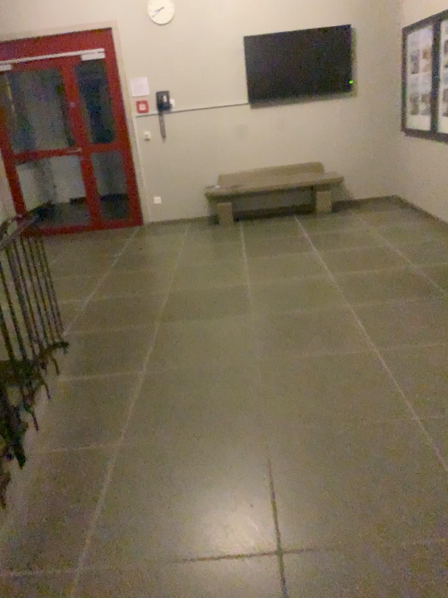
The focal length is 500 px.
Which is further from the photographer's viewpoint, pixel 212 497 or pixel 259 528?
pixel 212 497

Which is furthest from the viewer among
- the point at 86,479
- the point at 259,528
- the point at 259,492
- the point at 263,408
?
the point at 263,408

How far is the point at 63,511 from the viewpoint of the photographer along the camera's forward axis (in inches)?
77.5

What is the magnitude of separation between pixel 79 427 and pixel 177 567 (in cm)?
102

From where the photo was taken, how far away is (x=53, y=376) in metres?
3.00

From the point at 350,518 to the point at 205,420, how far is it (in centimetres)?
87

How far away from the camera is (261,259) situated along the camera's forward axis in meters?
4.77

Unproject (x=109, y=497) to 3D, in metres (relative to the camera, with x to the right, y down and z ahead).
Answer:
(-0.45, 0.82, 2.01)

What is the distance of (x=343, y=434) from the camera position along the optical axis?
2.22 meters

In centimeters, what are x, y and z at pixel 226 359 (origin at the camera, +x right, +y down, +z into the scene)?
(2, 40, 301)

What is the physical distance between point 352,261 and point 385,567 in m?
3.13

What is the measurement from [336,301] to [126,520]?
2.26 metres

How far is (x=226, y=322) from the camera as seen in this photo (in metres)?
3.51

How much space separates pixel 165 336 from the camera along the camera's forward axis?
11.1ft

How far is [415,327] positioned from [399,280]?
0.85 m

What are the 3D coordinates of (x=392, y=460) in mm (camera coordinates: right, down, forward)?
(687, 681, 2041)

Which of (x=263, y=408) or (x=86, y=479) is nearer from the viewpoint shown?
(x=86, y=479)

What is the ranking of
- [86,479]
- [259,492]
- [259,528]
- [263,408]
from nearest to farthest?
[259,528]
[259,492]
[86,479]
[263,408]

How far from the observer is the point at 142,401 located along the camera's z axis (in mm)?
2658

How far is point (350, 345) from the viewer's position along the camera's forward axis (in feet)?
9.84

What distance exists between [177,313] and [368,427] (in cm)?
187

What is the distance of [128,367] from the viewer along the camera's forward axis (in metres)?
3.05

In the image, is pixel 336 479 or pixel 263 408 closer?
pixel 336 479
